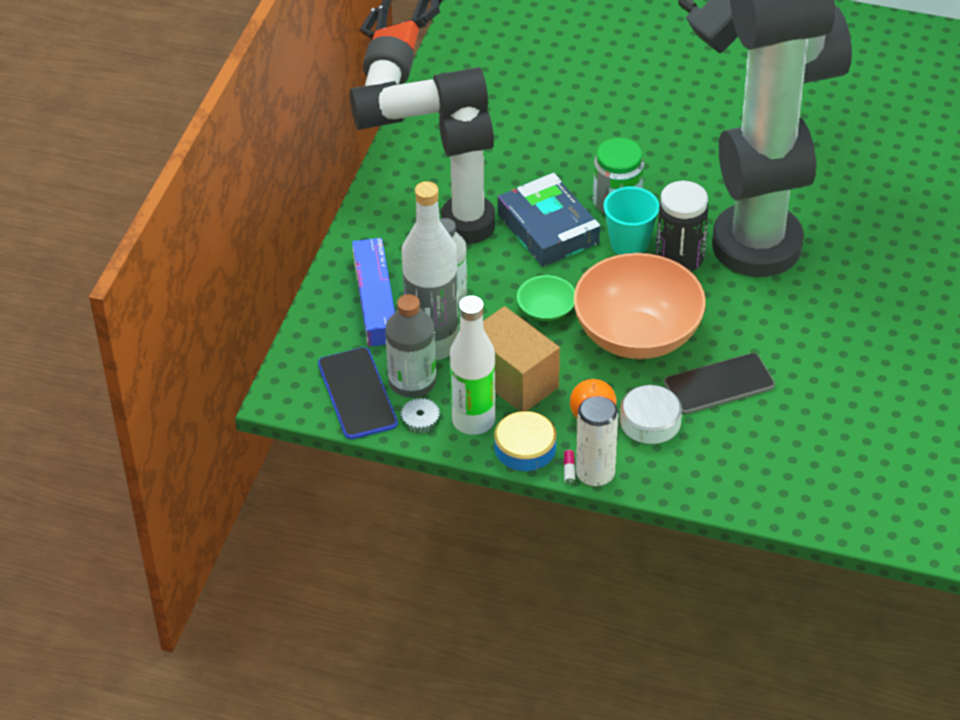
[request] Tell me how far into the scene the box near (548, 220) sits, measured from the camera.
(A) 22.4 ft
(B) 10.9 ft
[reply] B
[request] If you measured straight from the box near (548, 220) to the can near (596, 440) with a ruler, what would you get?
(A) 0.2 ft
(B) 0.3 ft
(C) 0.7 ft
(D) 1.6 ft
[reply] D
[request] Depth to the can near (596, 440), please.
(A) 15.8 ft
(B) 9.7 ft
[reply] B
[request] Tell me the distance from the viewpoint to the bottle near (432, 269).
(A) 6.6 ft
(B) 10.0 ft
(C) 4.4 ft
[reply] B
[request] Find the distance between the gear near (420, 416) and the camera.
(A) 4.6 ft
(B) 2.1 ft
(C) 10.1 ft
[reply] C
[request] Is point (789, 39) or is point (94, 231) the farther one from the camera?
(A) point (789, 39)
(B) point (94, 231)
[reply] B
